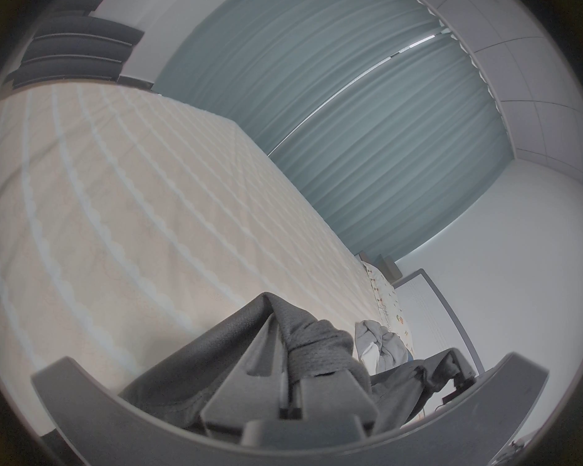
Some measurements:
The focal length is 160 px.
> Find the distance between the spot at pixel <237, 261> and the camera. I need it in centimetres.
27.9 cm
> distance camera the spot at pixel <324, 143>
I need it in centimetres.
119.1 cm
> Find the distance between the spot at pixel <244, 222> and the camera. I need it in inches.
14.4 in
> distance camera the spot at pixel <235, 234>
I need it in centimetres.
31.8 cm
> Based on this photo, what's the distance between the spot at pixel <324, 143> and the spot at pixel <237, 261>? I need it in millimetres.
1260 mm
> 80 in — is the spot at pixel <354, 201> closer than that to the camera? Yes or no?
yes
